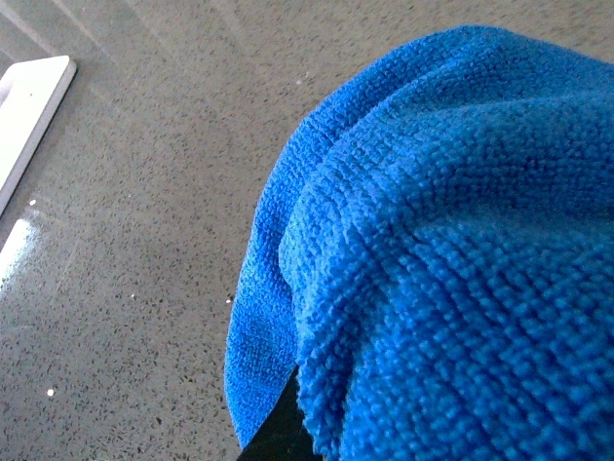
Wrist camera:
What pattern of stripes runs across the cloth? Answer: The cloth has no stripes; it is plain blue.
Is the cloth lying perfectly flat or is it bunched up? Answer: Bunched up
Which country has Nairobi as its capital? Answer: Nairobi is the capital of Kenya.
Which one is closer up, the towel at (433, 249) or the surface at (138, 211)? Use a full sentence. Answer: Of the two, the towel at (433, 249) and the surface at (138, 211), the one nearest the camera is the towel at (433, 249).
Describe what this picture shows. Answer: A fuzzy blue cloth lies on a speckled grey-brown surface, with part of a pale, flat object at the left edge.
